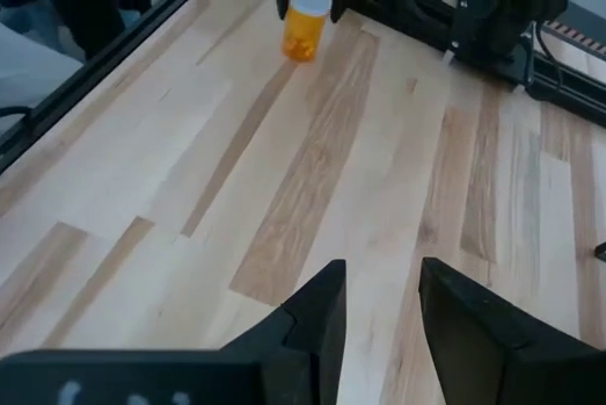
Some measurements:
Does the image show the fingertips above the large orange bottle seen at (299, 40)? no
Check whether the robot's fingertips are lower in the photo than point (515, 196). yes
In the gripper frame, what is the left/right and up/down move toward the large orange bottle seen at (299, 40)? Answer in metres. 0.064 to the left, 0.086 up
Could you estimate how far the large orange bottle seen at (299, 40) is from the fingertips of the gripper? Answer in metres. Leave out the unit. 0.355
